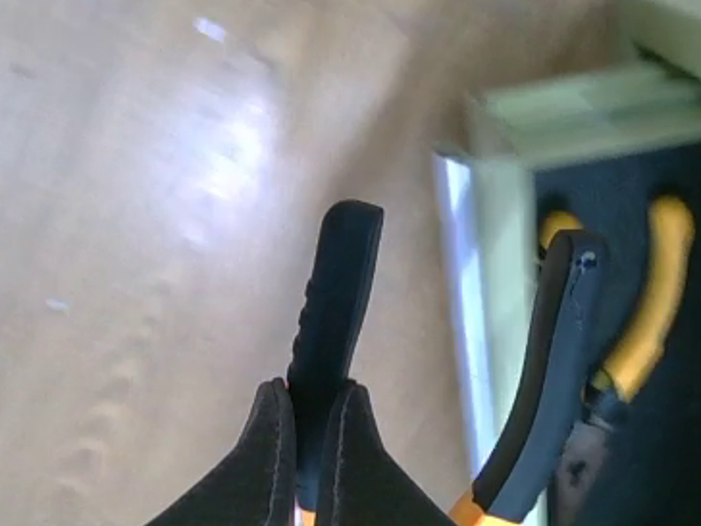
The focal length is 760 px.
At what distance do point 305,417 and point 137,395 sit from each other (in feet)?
0.644

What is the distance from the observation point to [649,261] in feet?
0.885

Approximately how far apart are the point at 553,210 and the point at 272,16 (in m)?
0.112

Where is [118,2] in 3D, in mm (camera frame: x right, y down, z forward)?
(-70, -78, 231)

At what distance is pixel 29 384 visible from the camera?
293mm

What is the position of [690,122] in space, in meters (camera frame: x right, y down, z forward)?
(0.089, -0.037, 0.198)

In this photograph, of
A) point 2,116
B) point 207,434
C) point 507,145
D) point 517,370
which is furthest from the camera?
point 207,434

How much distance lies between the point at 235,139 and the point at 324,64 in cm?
3.9

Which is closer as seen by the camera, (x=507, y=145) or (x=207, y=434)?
(x=507, y=145)

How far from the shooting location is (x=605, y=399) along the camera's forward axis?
0.948 ft

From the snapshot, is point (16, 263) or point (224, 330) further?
point (224, 330)

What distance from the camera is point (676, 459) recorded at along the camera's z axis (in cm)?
32.9

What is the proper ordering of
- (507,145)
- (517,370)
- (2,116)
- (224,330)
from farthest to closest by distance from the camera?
(224,330) > (2,116) > (517,370) > (507,145)

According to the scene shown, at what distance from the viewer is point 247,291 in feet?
0.934

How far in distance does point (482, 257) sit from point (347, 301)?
0.078 m

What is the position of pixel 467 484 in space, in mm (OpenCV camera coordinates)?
(54, 104, 349)

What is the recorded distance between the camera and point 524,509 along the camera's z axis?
15.2 cm

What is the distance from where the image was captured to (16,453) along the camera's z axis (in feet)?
1.014

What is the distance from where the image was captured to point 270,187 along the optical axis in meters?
0.266

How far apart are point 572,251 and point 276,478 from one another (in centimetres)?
7.4

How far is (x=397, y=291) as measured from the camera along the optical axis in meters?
0.293

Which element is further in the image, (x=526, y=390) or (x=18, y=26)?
(x=18, y=26)

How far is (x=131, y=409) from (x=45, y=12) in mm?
154
